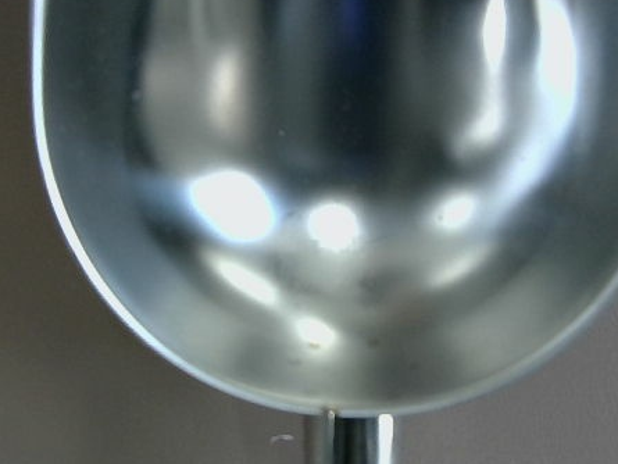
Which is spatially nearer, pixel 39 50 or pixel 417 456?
pixel 39 50

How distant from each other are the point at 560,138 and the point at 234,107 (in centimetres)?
6.1

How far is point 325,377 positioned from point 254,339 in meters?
0.014

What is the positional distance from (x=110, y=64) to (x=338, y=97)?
1.72 inches

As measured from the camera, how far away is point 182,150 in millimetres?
123

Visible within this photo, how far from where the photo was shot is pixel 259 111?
0.124 meters

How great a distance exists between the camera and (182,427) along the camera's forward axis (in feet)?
0.535

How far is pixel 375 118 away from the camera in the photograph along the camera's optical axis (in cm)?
12.3

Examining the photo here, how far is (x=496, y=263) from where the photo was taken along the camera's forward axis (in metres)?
0.118

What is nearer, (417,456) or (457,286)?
(457,286)

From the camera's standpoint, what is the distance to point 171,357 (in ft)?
0.348

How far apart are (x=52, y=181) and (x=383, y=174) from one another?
6.1cm

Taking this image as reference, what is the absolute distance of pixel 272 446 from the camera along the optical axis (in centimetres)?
16.5

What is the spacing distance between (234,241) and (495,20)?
0.063 m

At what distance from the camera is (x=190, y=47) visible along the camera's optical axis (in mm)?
124

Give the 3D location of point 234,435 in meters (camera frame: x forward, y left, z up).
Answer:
(0.164, 0.019, -0.052)

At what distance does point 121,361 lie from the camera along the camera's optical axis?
0.516 feet

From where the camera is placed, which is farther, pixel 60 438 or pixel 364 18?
pixel 60 438

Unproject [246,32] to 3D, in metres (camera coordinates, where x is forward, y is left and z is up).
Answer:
(0.124, 0.012, 0.038)

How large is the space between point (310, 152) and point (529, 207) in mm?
42

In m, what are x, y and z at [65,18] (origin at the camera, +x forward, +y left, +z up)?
(0.118, 0.045, 0.039)
